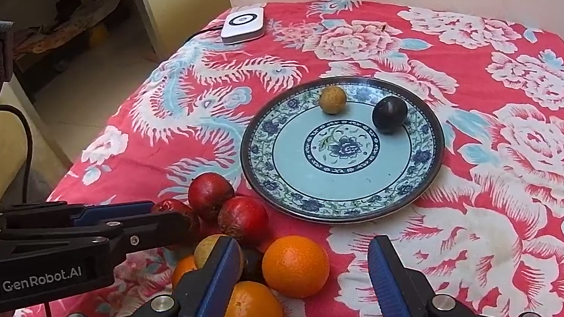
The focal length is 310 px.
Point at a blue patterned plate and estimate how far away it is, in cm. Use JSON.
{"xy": [412, 187], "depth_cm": 19.1}
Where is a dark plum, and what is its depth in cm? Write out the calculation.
Position in the image: (390, 114)
Edges: (382, 133), (396, 96)
Size in pixels = sqrt((396 - 382)**2 + (133 - 96)**2) = 40 px
True size ~ 3.0 cm
Distance from the camera = focal length * true size / size in pixels = 310 * 3.0 / 40 = 23.2 cm
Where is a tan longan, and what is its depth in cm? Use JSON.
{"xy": [333, 99], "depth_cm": 24.7}
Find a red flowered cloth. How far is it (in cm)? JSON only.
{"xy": [534, 279], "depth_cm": 14.2}
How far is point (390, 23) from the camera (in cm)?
37.6
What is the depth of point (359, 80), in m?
0.270
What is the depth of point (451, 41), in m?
0.335
